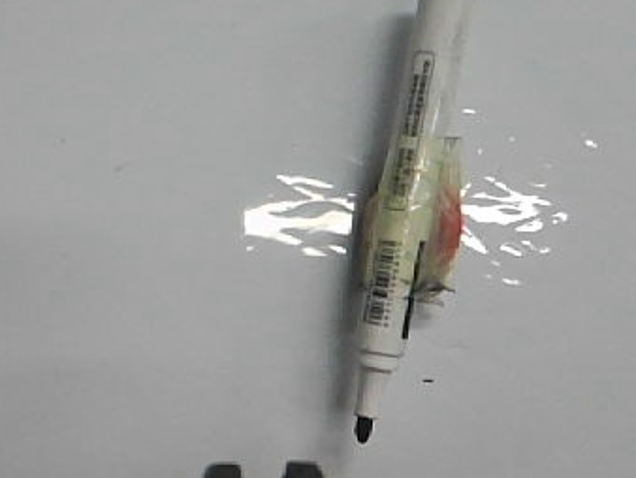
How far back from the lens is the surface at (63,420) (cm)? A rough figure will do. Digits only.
26

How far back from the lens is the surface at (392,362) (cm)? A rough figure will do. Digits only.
26

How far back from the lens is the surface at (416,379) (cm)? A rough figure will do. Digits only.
28

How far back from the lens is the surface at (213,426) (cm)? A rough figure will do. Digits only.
27

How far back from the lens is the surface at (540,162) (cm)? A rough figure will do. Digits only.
29

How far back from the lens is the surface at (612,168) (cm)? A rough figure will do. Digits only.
29

